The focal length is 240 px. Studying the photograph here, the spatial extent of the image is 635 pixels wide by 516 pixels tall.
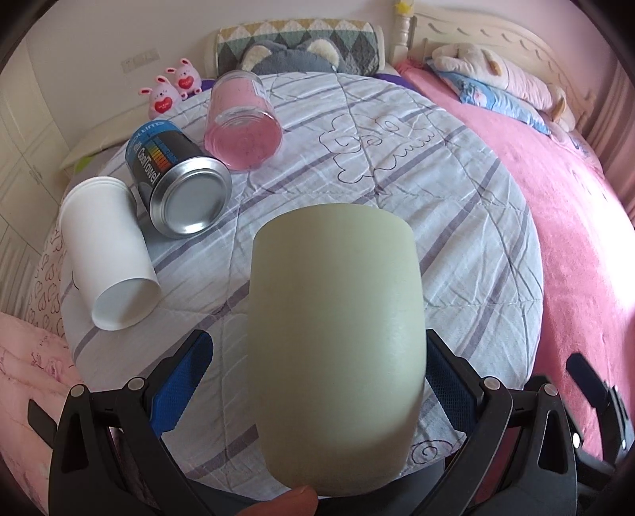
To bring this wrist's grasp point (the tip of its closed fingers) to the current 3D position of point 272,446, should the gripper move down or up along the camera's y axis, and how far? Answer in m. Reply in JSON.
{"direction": "down", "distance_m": 0.032}

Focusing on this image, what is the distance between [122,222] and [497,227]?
0.958 ft

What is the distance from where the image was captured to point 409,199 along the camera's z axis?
18.4 centimetres

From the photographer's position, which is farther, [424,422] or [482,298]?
[482,298]

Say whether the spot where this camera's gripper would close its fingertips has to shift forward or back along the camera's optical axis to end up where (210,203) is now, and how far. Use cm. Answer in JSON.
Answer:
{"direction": "forward", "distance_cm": 2.7}

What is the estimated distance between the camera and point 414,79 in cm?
73.3

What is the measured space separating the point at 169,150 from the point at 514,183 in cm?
35.0

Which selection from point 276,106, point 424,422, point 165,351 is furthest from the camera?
point 276,106

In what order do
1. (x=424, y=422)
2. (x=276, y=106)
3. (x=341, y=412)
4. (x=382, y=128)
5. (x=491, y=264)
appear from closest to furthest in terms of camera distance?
(x=341, y=412) → (x=424, y=422) → (x=491, y=264) → (x=382, y=128) → (x=276, y=106)

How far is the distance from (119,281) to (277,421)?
10.6cm

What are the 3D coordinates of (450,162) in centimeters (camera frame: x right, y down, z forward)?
(14.8, -10.5, 21.4)

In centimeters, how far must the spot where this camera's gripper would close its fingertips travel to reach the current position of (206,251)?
9.2

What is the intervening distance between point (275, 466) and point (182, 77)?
1000 mm

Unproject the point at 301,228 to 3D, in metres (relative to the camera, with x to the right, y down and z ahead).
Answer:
(-0.004, -0.012, 0.084)

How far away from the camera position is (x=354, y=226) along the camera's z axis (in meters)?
0.083

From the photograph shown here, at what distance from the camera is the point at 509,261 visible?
0.153 metres

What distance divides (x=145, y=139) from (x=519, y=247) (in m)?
0.332

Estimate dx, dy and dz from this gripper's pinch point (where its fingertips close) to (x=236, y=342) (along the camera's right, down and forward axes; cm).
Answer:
(-4.4, 1.3, 0.2)

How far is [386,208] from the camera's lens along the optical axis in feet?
0.587

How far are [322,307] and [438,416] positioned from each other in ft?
0.351

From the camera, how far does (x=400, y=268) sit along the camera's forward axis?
0.083m

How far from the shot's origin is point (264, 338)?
3.14 inches

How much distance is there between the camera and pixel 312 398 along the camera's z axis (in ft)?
0.218

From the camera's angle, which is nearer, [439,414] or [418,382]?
[418,382]

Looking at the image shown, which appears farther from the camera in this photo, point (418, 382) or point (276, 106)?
point (276, 106)

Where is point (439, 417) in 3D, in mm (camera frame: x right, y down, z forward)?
(74, 90, 105)

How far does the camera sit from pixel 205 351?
0.102 metres
